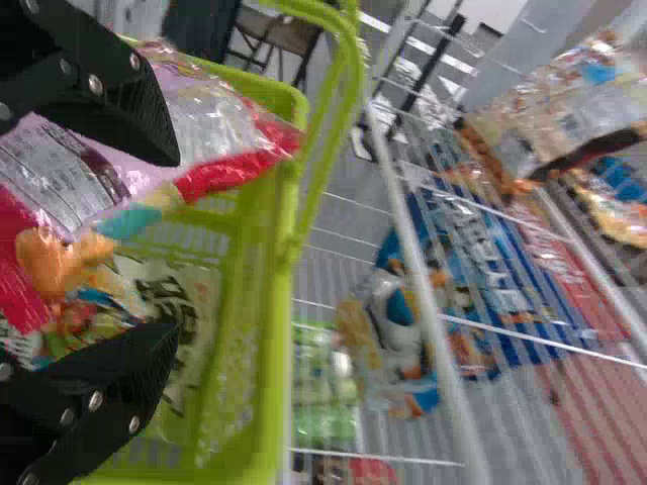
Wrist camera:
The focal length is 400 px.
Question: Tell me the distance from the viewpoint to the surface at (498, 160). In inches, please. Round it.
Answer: Approx. 18 inches

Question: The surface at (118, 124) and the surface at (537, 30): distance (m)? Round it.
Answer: Approx. 2.37 metres

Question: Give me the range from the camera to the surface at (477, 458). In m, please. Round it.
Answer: Approx. 0.19 metres

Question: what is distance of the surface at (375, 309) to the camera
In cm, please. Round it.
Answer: Approx. 52 centimetres

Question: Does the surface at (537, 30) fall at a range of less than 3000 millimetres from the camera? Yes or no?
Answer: Yes

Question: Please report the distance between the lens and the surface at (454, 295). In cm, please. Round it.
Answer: Approx. 45 centimetres

